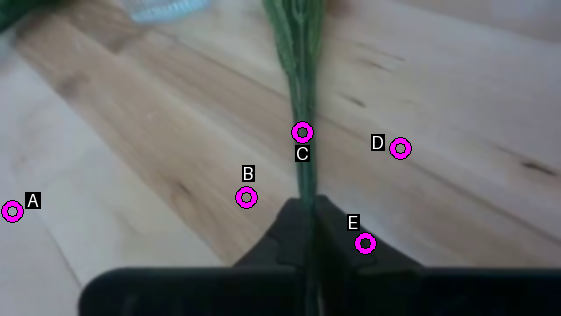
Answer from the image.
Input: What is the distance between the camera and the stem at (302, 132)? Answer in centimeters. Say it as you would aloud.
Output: twelve centimetres
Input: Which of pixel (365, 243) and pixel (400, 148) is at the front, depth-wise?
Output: pixel (365, 243)
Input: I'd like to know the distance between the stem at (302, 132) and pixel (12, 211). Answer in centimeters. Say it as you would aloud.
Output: thirteen centimetres
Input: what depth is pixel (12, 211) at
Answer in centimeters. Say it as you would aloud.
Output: twelve centimetres
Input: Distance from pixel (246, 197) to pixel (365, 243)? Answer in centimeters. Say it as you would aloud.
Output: five centimetres
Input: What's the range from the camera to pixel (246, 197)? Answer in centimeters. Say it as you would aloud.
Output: eleven centimetres
